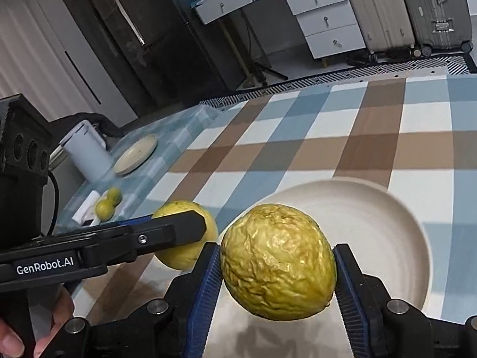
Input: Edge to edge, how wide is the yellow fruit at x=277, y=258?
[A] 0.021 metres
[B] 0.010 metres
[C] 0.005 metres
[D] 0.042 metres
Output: [D] 0.042 metres
